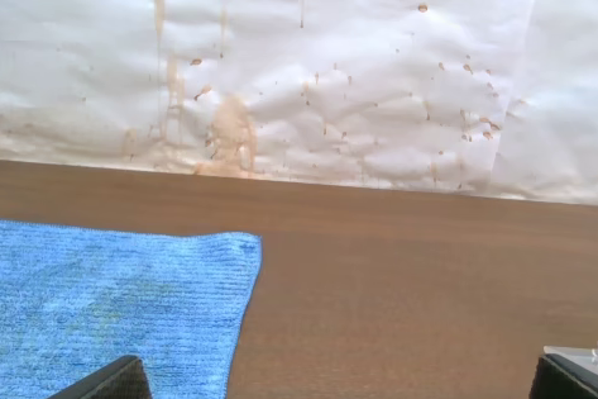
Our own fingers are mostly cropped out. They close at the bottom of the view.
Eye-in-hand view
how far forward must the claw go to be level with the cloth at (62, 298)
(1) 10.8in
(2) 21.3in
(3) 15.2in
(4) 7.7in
4

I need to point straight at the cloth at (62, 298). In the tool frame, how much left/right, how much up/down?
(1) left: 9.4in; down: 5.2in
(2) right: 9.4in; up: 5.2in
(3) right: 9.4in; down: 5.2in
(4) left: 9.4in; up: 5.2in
1

